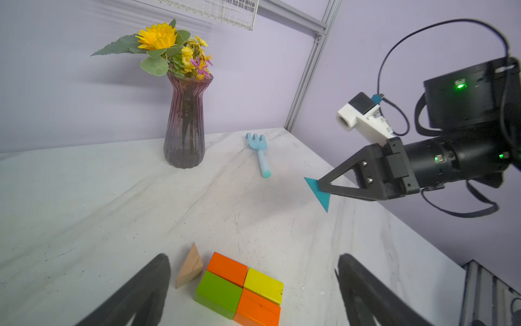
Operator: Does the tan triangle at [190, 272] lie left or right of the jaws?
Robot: left
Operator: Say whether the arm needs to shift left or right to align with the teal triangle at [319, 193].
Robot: right
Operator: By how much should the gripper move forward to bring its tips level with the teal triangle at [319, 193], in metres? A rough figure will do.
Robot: 0.17 m
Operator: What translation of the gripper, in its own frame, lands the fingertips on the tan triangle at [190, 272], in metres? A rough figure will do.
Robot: left by 0.10 m, down by 0.17 m, forward by 0.11 m
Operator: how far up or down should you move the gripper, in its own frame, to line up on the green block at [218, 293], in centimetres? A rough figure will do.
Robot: down by 18 cm
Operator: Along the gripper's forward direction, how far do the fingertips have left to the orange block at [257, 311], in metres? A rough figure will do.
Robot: 0.08 m
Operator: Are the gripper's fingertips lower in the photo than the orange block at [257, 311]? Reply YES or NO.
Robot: NO
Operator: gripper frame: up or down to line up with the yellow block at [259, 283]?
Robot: down
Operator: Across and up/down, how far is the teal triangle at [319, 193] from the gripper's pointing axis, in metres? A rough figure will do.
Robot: right by 0.10 m, down by 0.08 m
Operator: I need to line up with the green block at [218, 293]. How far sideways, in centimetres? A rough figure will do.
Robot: left by 5 cm
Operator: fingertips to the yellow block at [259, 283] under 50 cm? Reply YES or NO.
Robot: YES
